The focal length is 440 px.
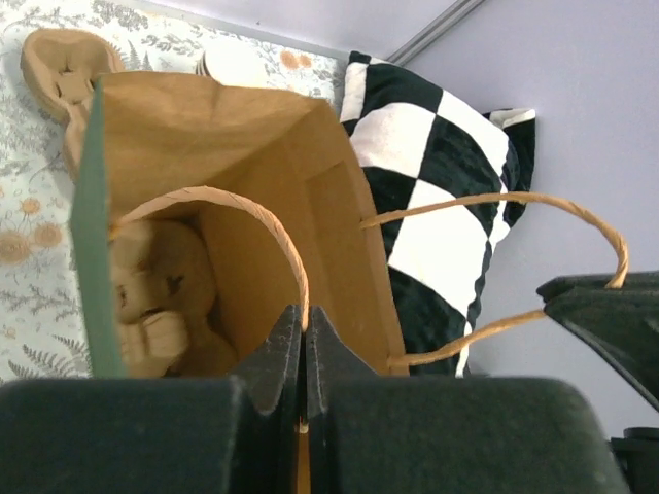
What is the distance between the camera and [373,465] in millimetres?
30

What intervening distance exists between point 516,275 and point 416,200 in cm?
37.0

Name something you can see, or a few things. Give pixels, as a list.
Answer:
- pulp cup carrier [152,298]

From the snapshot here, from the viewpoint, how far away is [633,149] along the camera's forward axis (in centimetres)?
72.3

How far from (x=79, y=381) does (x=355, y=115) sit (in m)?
0.833

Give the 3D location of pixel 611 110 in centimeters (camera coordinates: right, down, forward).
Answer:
(46.2, -22.4, 74.1)

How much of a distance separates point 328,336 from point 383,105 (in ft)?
2.344

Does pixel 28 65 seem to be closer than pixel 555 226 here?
Yes

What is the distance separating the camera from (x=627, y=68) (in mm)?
718

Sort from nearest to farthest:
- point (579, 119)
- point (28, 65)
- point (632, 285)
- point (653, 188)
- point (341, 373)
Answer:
point (341, 373) → point (632, 285) → point (28, 65) → point (653, 188) → point (579, 119)

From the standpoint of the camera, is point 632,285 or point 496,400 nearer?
point 496,400

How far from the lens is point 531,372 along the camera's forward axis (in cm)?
87.8

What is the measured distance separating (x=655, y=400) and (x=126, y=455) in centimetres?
22.8

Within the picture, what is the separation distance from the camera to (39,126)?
1.747 ft

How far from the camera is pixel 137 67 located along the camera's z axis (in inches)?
25.21

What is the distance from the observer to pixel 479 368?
964 millimetres

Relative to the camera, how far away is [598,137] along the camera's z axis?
0.758 meters

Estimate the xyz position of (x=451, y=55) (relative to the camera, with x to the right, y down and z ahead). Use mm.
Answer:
(258, -408, 951)
